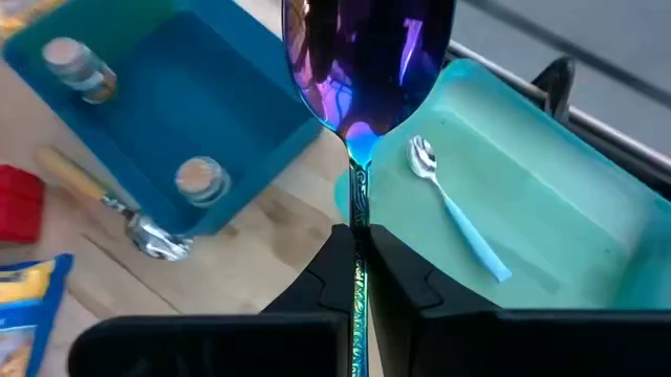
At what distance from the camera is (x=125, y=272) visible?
309 millimetres

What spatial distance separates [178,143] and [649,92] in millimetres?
1937

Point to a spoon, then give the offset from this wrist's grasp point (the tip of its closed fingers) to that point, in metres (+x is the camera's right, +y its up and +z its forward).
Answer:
[362,63], offset (-0.003, 0.051, -0.020)

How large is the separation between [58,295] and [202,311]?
12.5 cm

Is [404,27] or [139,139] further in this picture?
[139,139]

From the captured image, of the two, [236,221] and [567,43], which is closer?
[236,221]

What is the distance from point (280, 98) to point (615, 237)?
1.193 ft

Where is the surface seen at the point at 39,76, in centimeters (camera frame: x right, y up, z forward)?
(-27.5, 10.3, 31.6)

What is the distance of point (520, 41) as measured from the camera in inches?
60.62

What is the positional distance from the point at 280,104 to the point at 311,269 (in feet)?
1.036

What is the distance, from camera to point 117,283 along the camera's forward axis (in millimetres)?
306

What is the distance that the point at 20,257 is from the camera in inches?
12.19

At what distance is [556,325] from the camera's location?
3.6 cm

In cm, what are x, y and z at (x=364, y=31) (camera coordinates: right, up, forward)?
(0.8, 3.9, 8.6)

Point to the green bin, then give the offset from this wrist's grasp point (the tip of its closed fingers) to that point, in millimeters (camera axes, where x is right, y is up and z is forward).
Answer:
(587, 225), offset (238, -20, 223)

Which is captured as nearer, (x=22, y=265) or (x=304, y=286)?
(x=304, y=286)

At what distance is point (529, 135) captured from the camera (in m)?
0.329

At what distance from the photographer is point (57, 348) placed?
288 mm

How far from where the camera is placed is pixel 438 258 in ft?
1.046
